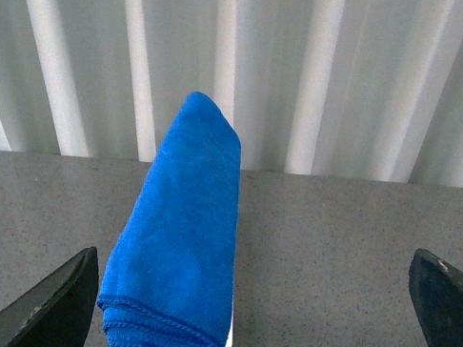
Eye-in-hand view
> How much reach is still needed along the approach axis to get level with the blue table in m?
I'd need a view that shows the blue table, and this one doesn't.
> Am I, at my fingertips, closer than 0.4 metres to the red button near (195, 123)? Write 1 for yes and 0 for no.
I don't see any red button in this image.
